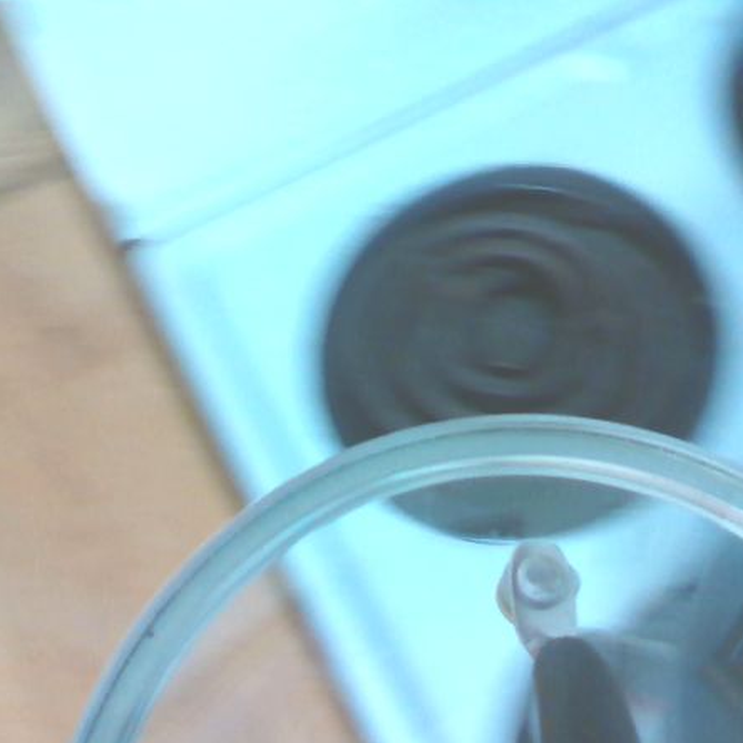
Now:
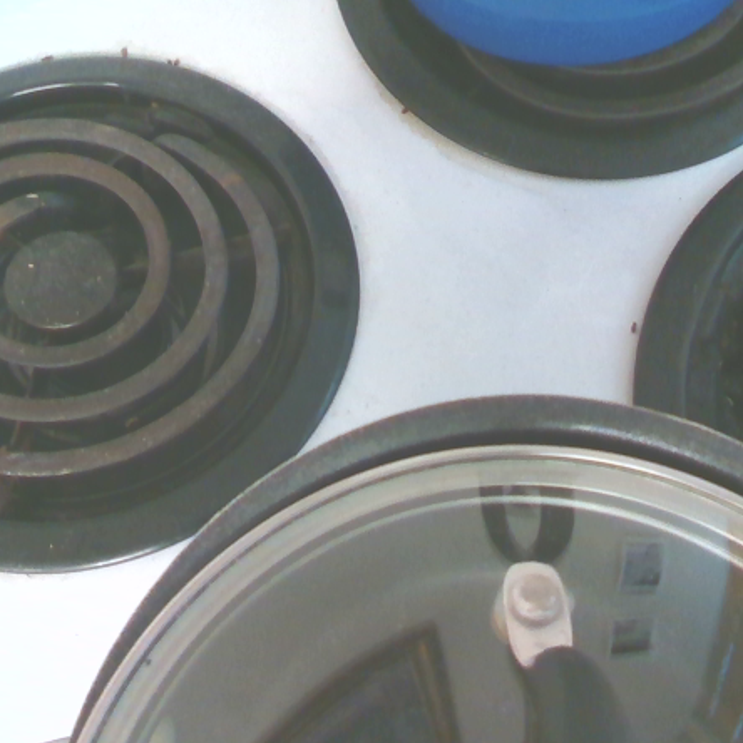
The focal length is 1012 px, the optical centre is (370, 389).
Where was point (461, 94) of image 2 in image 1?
out of view
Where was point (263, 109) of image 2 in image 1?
[663, 209]
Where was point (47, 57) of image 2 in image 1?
[493, 166]
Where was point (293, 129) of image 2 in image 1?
[685, 224]
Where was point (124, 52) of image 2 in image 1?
[550, 163]
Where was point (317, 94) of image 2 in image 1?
[702, 197]
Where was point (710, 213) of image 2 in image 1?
out of view
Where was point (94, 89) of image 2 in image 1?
[533, 191]
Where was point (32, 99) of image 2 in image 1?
[488, 198]
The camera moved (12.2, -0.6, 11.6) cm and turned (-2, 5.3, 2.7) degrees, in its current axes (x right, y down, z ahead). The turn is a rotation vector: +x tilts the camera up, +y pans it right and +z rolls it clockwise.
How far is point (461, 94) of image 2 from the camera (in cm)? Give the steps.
Match in image 1: out of view, so can't triangulate
Depth ~ 35.0 cm
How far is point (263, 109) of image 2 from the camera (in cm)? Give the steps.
Match in image 1: (663, 209)
Lens distortion: small
With the camera's turn undone = (663, 209) rotated by (2, -5.3, -2.7) degrees = (556, 165)
Parallax in x = 556 - 263 = 293 px
Pixels from centre = 556 - 370 = 186 px
Depth = (focal length * move right - pixels from centre * move ahead) / parallax = (1012 * 12.2 - 186 * 11.6) / 293 = (12346.4 - 2157.6) / 293 = 10188.8 / 293 = 34.8 cm
